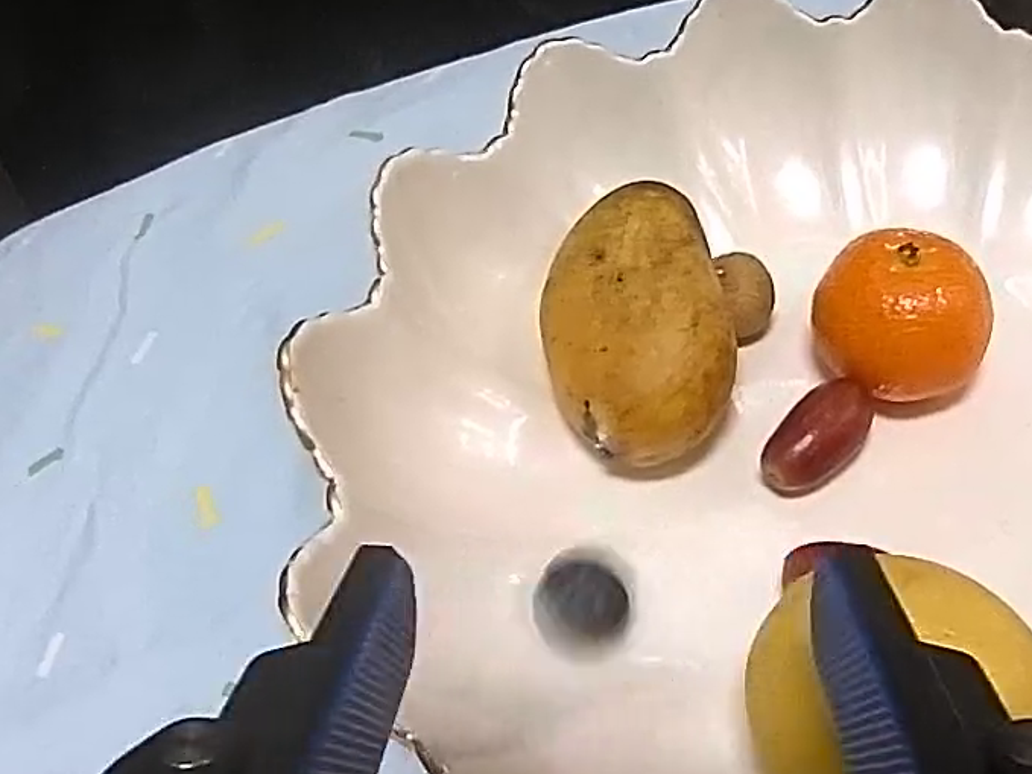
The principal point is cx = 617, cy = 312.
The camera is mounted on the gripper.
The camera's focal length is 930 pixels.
Please provide the camera-relative position of the mango as an (x, y, z) triple in centimetres, using the convention x right, y forward, z up.
=> 0.5, 22.3, 0.0
Identify the blurred blueberry and give its position relative to the camera as x, y, z in centimetres, using the axes x right, y forward, z up.
=> -0.7, 20.8, -6.2
Where would the tangerine be in the camera's coordinate system (x right, y forward, z up)? Give x, y, z in centimetres.
=> 7.1, 22.1, 0.5
